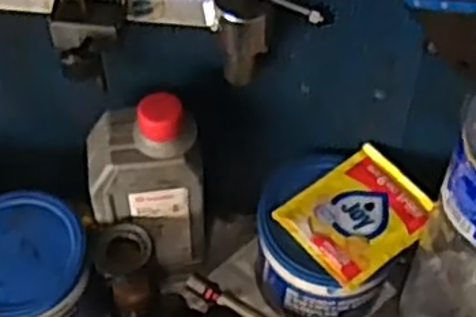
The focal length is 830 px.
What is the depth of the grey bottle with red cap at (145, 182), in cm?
60.9
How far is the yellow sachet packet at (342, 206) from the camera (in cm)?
59.0
